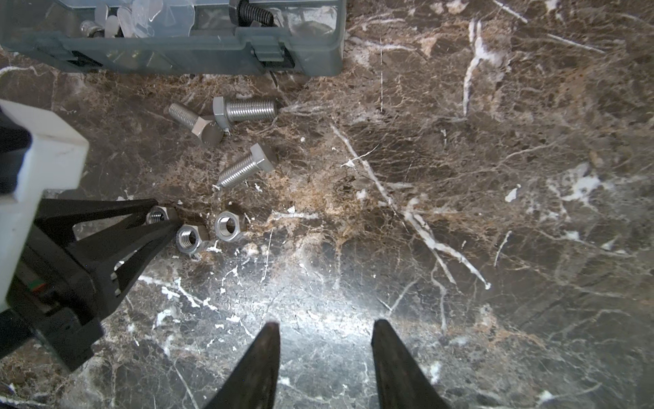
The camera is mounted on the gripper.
Suppose two grippers wait at opposite side edges of the image. Which one, right or left, has the shorter reach to the silver nut at (x=191, y=239)?
left

If this photo were printed on thin paper, held up to a light and viewed from the back, on which side would the silver nut at (x=191, y=239) be: left or right?
right

